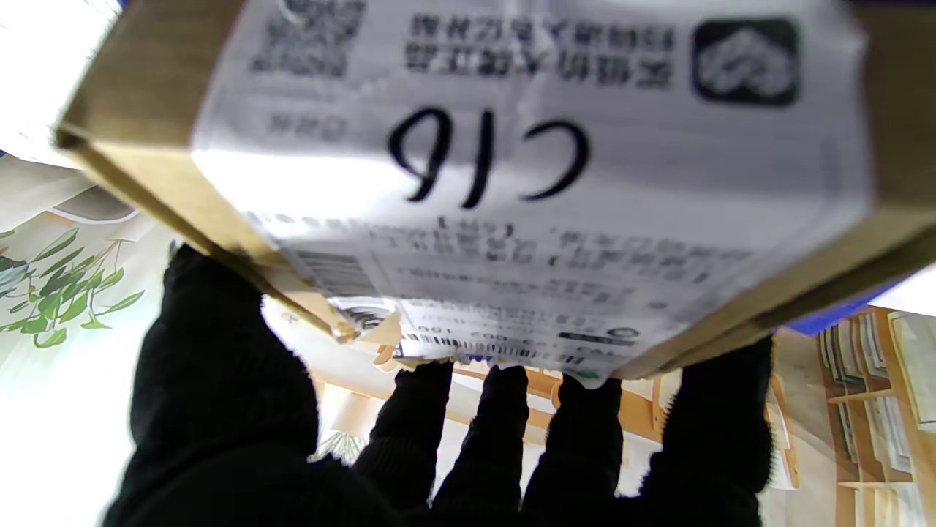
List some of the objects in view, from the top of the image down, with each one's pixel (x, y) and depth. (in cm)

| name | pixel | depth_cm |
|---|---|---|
| green potted plant | [54, 288] | 48.3 |
| book | [836, 368] | 60.3 |
| book | [851, 369] | 60.2 |
| book | [877, 440] | 55.1 |
| wooden bookshelf | [868, 487] | 52.3 |

